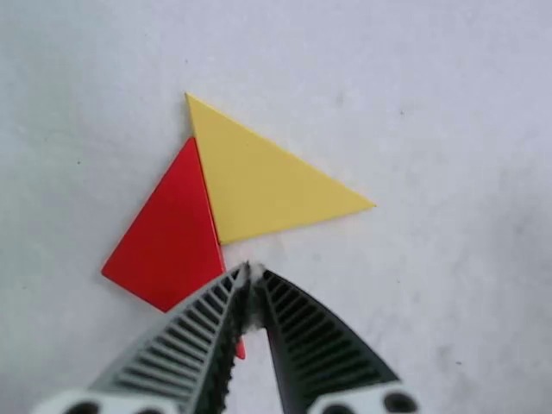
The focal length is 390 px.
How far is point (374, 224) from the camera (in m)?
0.159
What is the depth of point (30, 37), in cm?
16.7
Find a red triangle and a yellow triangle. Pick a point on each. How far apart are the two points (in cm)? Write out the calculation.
Red triangle: pixel (168, 242), depth ≈ 15.9 cm
Yellow triangle: pixel (268, 185), depth ≈ 15.7 cm
Gap across the image ≈ 4.7 cm
Depth gap = 15.9 − 15.7 = 0.2 cm
Total distance = √(gap across the image² + depth gap²) = √(4.7² + 0.2²) = 4.7 cm
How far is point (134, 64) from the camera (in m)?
0.166
